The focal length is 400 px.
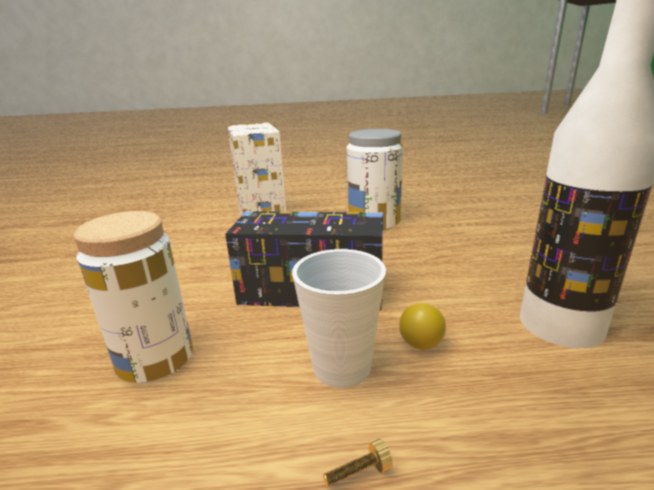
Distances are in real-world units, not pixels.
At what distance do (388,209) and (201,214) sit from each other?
1.144 ft

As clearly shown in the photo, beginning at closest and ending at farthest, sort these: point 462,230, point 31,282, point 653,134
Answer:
point 653,134 → point 31,282 → point 462,230

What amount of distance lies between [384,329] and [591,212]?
0.208m

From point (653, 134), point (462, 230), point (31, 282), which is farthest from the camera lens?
point (462, 230)

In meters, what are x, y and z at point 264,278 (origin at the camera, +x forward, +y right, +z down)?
(0.439, -0.069, 0.036)

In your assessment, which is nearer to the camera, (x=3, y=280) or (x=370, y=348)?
(x=370, y=348)

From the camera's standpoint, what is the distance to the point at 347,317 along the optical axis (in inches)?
11.76

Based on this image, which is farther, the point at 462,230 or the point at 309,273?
the point at 462,230

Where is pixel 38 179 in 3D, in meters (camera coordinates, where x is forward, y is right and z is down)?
(1.045, -0.749, -0.171)

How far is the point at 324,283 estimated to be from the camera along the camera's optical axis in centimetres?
35.7

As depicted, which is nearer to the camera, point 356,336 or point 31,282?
point 356,336

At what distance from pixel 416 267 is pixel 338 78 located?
2.453 m

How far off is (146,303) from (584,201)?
1.172 ft

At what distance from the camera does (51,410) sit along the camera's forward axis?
32.7cm

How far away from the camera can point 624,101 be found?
11.58 inches

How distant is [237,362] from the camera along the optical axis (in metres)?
0.371

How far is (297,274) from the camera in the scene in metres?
0.325

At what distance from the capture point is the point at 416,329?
356 millimetres

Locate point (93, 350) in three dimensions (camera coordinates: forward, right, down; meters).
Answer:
(0.396, -0.229, 0.104)

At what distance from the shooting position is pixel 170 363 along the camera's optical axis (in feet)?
1.146

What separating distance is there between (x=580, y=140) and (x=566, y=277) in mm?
116

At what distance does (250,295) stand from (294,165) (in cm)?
66.9

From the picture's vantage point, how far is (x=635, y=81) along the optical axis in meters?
0.292
